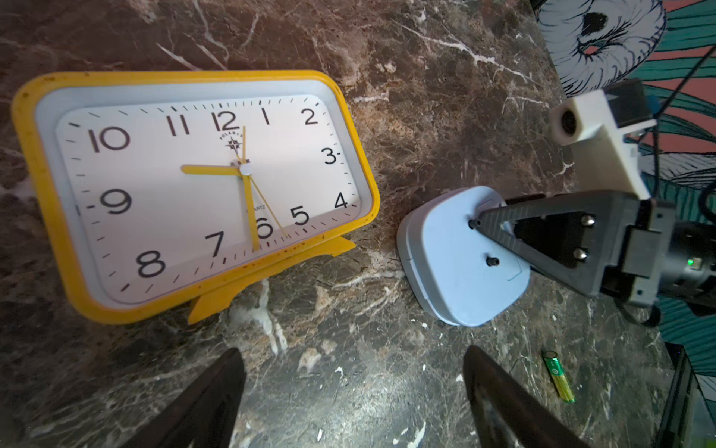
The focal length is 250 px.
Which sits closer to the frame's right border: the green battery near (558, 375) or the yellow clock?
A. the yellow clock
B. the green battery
B
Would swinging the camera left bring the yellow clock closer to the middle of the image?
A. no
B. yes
B
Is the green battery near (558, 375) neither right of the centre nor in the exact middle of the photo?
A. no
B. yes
A
